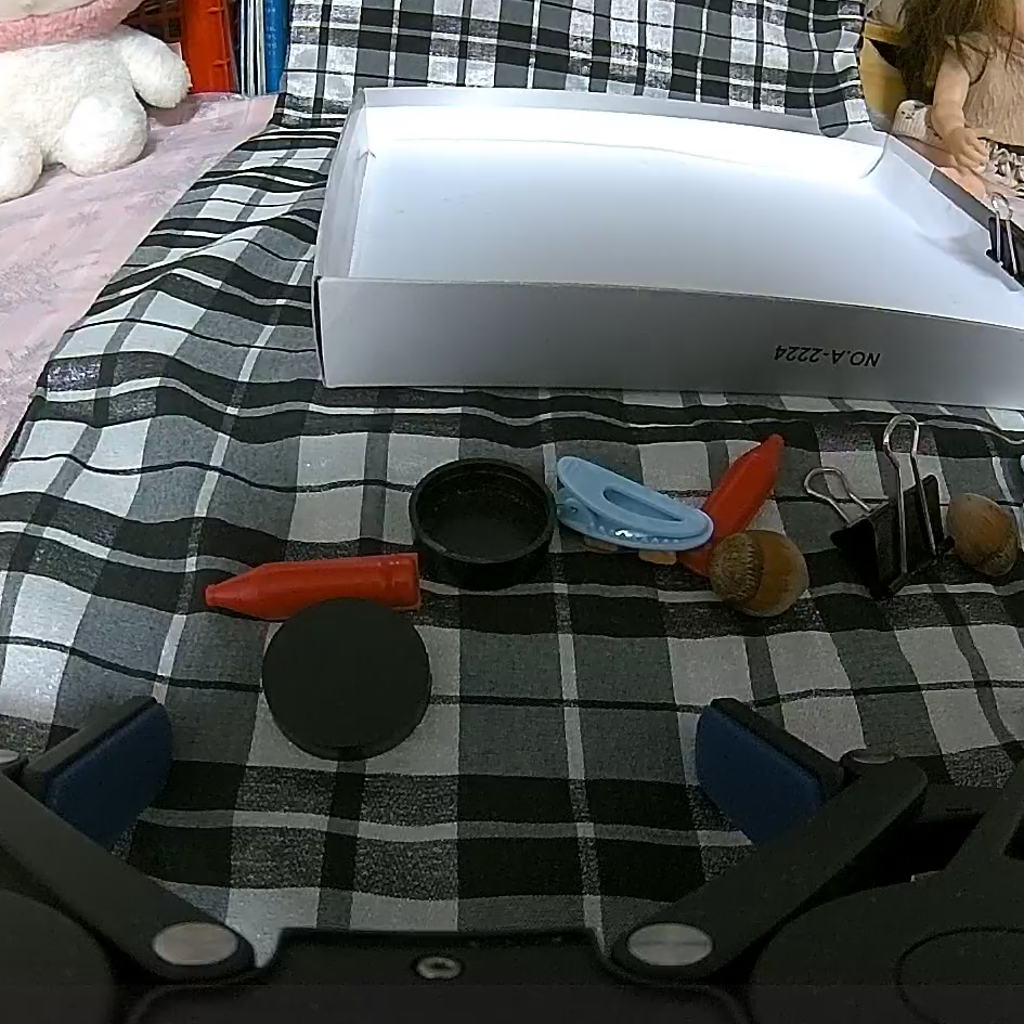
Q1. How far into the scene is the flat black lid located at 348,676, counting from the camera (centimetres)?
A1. About 15.6 cm

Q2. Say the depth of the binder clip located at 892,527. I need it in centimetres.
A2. About 17.9 cm

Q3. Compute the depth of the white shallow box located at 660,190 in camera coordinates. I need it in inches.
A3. About 13.9 in

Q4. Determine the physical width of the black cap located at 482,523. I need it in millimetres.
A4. About 33 mm

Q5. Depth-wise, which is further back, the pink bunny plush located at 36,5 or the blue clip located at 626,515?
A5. The pink bunny plush

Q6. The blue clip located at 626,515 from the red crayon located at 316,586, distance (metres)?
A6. About 0.073 m

